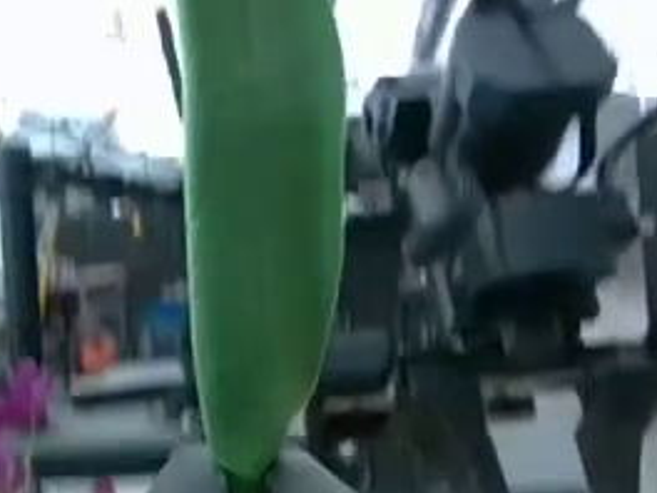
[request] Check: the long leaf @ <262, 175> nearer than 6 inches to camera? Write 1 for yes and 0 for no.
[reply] 1
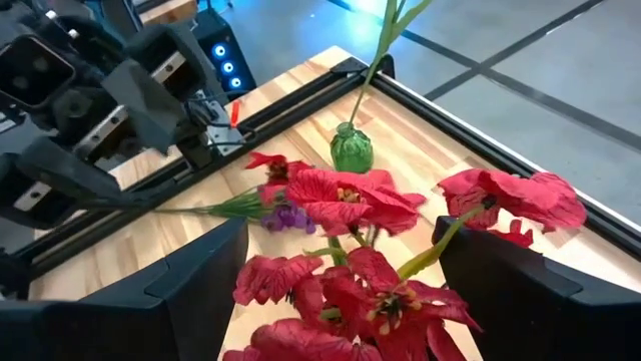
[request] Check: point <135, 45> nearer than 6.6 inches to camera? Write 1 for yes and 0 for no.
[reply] 0
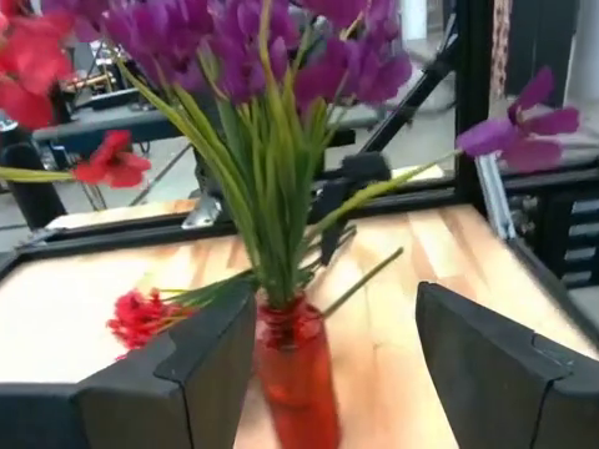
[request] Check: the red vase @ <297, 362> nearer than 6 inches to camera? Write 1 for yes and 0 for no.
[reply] 0
